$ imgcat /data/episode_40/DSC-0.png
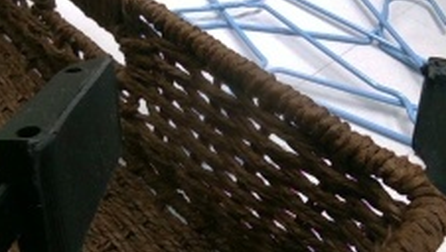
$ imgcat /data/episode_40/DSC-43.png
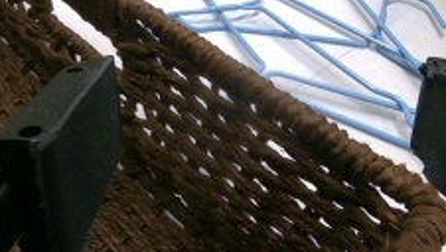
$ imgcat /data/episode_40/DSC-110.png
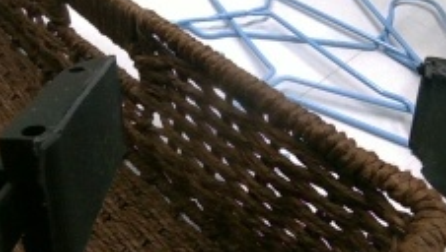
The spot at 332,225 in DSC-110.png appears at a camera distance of 6.2 inches.
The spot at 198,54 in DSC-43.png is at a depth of 6.3 inches.
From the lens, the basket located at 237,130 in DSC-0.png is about 6.5 inches away.
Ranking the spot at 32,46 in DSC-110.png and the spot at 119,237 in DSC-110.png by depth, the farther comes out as the spot at 32,46 in DSC-110.png.
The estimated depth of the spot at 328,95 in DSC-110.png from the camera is 12.8 inches.
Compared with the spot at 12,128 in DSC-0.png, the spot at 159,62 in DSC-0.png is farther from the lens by 4.4 inches.
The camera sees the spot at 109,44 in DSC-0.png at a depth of 13.3 inches.
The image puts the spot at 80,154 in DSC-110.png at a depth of 3.4 inches.
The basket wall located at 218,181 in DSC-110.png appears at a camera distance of 7.9 inches.
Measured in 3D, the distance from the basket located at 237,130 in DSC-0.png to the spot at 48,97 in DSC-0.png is 3.5 inches.
